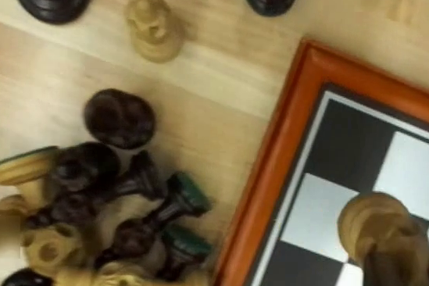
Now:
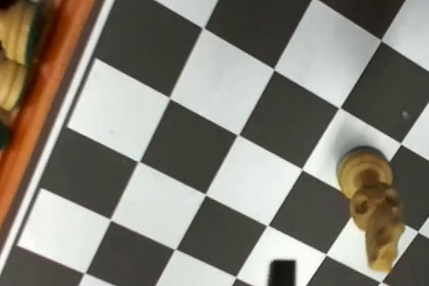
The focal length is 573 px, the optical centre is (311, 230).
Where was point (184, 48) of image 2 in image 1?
[330, 282]
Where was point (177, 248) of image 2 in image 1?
out of view
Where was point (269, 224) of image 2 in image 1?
out of view
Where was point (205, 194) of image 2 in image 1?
out of view
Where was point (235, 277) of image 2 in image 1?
out of view
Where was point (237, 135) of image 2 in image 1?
out of view
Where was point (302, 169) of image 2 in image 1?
out of view
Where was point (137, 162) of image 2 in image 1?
out of view
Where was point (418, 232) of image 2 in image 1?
out of view
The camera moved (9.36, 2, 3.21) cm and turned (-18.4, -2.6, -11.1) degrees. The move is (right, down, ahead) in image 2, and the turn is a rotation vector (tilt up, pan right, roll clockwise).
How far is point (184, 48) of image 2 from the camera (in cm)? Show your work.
Same point in image 1: (330, 282)
Lens distortion: small
Corrected for the turn = (330, 282) rotated by (18.4, 2.6, 11.1) degrees = (364, 102)
Disparity in x = 364 - 184 = 180 px
Pixels from centre = 364 - 311 = 53 px
Depth = (focal length × move right - pixels from centre × move ahead) / disparity = (573 × 9.36 - 53 × 3.21) / 180 = (5363.28 - 170.13) / 180 = 5193.15 / 180 = 28.9 cm
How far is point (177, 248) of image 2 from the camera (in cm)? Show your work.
Same point in image 1: out of view, so can't triangulate
Depth by eye ≈ 33.4 cm
